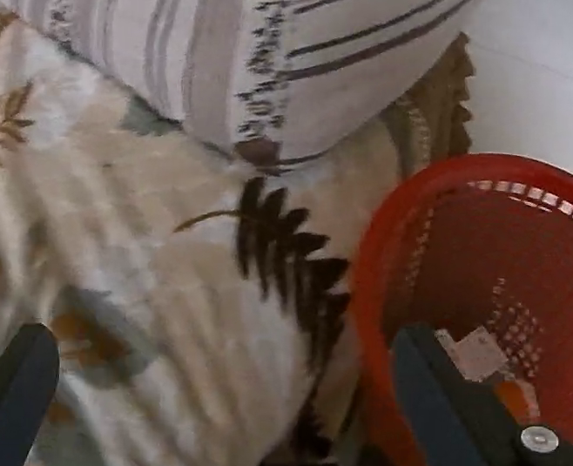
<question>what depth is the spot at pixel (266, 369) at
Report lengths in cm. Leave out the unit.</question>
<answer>28.1</answer>
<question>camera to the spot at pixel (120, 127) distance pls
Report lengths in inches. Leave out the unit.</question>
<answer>13.9</answer>
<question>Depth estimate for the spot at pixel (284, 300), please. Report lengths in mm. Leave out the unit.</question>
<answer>298</answer>
